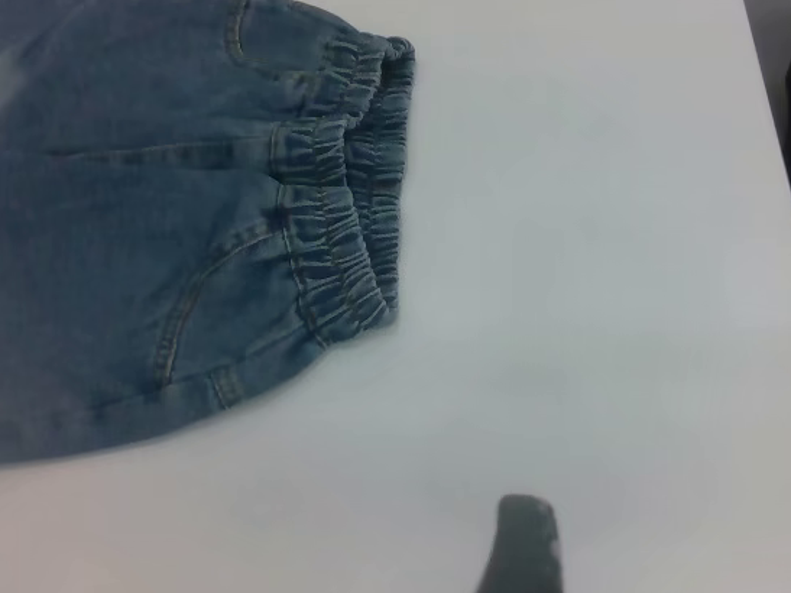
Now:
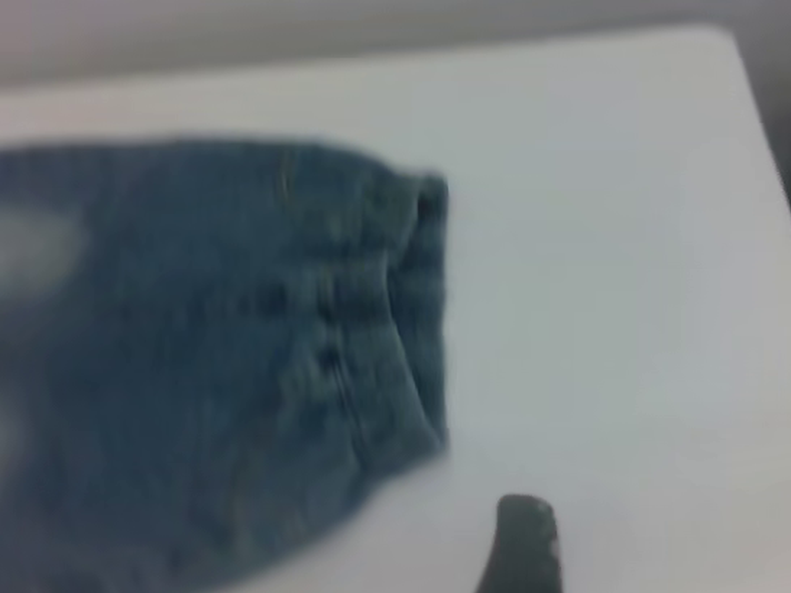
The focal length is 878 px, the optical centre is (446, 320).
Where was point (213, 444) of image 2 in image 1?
[145, 298]
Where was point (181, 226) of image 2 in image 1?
[121, 69]
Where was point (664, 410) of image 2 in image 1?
[623, 296]
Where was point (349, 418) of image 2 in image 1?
[294, 282]
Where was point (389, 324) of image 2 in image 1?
[343, 190]
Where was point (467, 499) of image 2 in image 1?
[414, 372]
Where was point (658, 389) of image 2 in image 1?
[618, 276]
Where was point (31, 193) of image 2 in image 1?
out of view
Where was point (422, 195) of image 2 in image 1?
[386, 61]
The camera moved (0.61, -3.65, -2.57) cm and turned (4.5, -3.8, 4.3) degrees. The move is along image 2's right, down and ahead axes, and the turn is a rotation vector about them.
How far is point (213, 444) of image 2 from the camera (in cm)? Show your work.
Match in image 1: (145, 298)
Lens distortion: small
Corrected for the turn = (145, 298) rotated by (-4.5, 3.8, -4.3) degrees = (210, 387)
Disparity in y = 387 - 444 = -57 px
Pixels from centre = 387 - 320 = 67 px
Depth = (focal length * move down - pixels from centre * move ahead) / disparity = (878 * (-3.65) - 67 * (-2.57)) / (-57) = (-3204.7 - (-172.19)) / (-57) = -3032.51 / (-57) = 53.2 cm
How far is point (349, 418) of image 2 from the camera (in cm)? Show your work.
Match in image 1: (294, 282)
Lens distortion: small
Corrected for the turn = (294, 282) rotated by (-4.5, 3.8, -4.3) degrees = (354, 360)
Disparity in y = 360 - 418 = -58 px
Pixels from centre = 360 - 320 = 40 px
Depth = (focal length * move down - pixels from centre * move ahead) / disparity = (878 * (-3.65) - 40 * (-2.57)) / (-58) = (-3204.7 - (-102.8)) / (-58) = -3101.9 / (-58) = 53.5 cm
